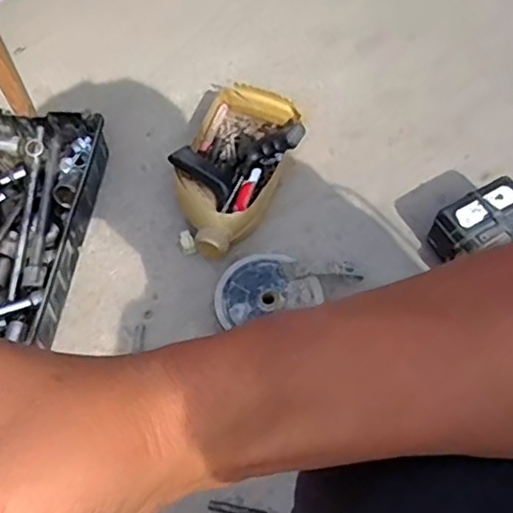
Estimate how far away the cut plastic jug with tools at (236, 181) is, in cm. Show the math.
Endpoints: (300, 113), (195, 245)
True span ≈ 23.0 cm
Span in the image = √((300 − 195)² + (245 − 113)²) = 169 px
Focal length ≈ 630 px
Distance = focal length × true span / span in the image = 630 × 23.0 / 169 = 85.7 cm
